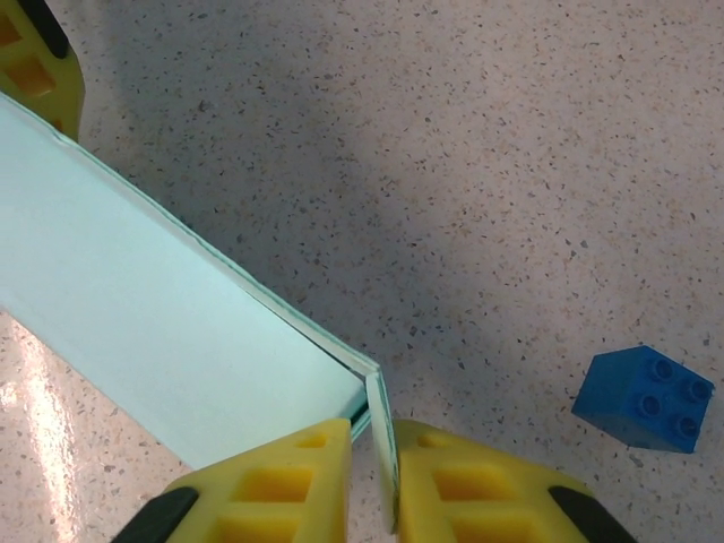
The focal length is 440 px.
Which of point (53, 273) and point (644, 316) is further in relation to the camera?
point (644, 316)

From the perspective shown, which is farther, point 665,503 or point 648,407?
point 665,503

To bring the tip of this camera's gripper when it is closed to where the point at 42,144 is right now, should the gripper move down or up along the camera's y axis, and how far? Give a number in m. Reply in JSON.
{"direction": "up", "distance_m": 0.069}

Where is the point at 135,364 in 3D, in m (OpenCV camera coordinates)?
(-0.054, 0.021, 0.103)

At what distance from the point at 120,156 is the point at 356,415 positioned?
0.204m

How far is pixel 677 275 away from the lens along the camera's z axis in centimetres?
23.6

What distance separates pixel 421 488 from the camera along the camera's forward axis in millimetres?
64

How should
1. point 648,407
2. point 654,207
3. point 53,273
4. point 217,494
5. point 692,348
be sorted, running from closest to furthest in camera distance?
point 217,494 < point 53,273 < point 648,407 < point 692,348 < point 654,207

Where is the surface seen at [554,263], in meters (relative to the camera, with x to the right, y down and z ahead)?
(0.101, -0.007, 0.232)

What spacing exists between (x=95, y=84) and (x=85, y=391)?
16.7 cm

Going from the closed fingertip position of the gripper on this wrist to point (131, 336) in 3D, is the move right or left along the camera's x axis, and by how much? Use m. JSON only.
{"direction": "left", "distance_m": 0.056}

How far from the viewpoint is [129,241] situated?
10.9 cm

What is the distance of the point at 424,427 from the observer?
0.280 ft

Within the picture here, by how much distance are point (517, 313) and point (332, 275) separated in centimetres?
9.5

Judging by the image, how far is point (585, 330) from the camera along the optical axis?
22.3cm

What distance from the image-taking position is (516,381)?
8.39 inches

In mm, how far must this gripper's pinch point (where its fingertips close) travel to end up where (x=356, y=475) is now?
116

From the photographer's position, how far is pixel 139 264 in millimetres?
108

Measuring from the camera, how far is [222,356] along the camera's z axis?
104mm

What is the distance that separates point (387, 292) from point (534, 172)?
11.0 cm

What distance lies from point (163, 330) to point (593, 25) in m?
0.317

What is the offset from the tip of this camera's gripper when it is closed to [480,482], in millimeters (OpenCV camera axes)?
(18, -1, -22)

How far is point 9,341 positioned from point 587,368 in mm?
274

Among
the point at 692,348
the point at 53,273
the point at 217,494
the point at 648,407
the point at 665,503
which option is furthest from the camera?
the point at 692,348

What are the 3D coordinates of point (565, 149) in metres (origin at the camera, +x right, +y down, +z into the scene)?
(0.116, -0.073, 0.253)

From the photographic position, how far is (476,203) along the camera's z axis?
23.9 cm

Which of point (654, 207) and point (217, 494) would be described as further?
point (654, 207)
